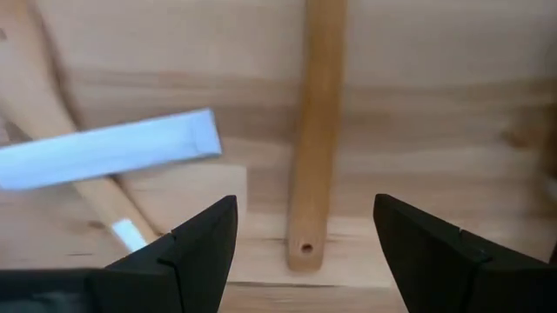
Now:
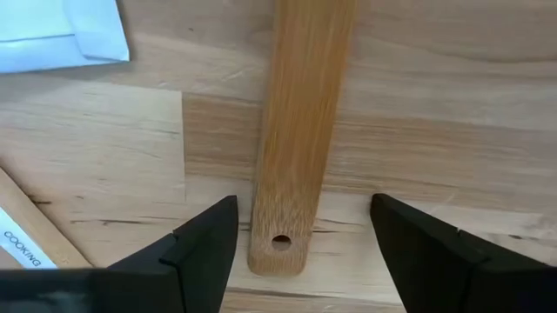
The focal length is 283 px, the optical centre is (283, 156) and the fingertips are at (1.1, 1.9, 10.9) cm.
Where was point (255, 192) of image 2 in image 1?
[289, 219]
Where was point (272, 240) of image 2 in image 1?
[301, 248]
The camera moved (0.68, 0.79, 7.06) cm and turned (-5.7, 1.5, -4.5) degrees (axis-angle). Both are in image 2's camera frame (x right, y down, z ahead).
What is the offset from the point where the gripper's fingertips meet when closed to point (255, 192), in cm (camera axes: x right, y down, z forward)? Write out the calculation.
In image 1: (289, 219)
Lens distortion: small
With the camera's turn undone = (289, 219) rotated by (5.7, -1.5, 4.5) degrees = (278, 190)
Parallax in x = 278 - 255 = 23 px
Pixels from centre = 278 - 283 = -5 px
Depth = (focal length · move right - pixels from centre · move ahead) / parallax = (283 · 0.68 - (-5) · 7.06) / 23 = (192.44 - (-35.3)) / 23 = 227.74 / 23 = 9.9 cm
Right of the camera = (x - centre x) · depth / focal length = (255 - 283) · 9.9 / 283 = -1.0 cm
Down from the camera = (y - centre y) · depth / focal length = (192 - 156) · 9.9 / 283 = 1.3 cm
Offset = (right, down, depth) - fingertips = (-1.0, 1.3, 9.9) - (1.1, 1.9, 10.9) = (-2.1, -0.6, -1.0) cm
Between the fingers? maybe
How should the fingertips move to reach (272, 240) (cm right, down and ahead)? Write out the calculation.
In image 1: (301, 248)
Lens distortion: small
With the camera's turn undone = (301, 248) rotated by (5.7, -1.5, 4.5) degrees = (287, 218)
Parallax in y = 218 - 240 = -22 px
Pixels from centre = 218 - 156 = 62 px
Depth = (focal length · move down - pixels from centre · move ahead) / parallax = (283 · 0.79 - 62 · 7.06) / (-22) = (223.57 - 437.72) / (-22) = -214.15 / (-22) = 9.7 cm
Right of the camera = (x - centre x) · depth / focal length = (272 - 283) · 9.7 / 283 = -0.4 cm
Down from the camera = (y - centre y) · depth / focal length = (240 - 156) · 9.7 / 283 = 2.9 cm
Offset = (right, down, depth) - fingertips = (-0.4, 2.9, 9.7) - (1.1, 1.9, 10.9) = (-1.5, 1.0, -1.2) cm
Between the fingers? yes
